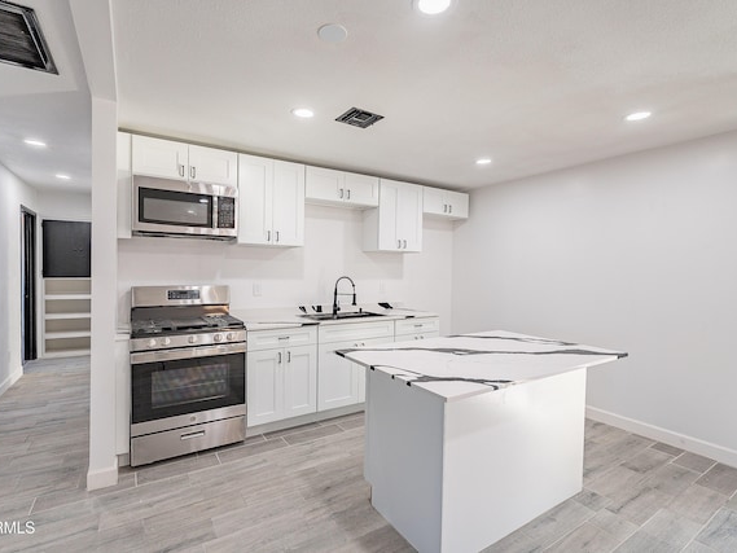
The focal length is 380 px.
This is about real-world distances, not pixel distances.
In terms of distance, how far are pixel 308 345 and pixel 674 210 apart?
3.18 metres

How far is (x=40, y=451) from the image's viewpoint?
2.75m

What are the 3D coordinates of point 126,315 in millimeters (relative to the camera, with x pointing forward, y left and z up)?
(3073, 2007, -321)

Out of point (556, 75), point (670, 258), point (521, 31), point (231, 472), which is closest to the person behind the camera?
point (521, 31)

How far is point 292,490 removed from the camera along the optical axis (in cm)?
236

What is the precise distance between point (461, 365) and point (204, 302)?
2.38 metres

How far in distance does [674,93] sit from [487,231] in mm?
2477

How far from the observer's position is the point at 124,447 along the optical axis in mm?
2508

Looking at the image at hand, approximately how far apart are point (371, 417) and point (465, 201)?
3.38 m

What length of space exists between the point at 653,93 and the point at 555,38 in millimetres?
984

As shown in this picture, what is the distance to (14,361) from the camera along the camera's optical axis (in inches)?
171

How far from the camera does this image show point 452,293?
5.14m

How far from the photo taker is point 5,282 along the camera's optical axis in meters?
3.96

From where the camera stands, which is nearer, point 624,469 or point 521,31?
point 521,31

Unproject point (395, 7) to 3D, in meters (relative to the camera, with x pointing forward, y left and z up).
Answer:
(1.50, -0.11, 1.06)

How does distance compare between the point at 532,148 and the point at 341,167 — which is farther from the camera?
the point at 341,167

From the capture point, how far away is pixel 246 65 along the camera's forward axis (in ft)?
6.38

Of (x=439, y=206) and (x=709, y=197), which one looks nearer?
(x=709, y=197)

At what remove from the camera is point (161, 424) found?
2.59m

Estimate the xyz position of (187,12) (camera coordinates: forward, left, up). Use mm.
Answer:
(1526, 742, 1080)

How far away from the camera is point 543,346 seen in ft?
7.79

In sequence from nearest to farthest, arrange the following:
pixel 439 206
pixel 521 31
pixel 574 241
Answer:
pixel 521 31 → pixel 574 241 → pixel 439 206

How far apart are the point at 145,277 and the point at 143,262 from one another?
13 centimetres
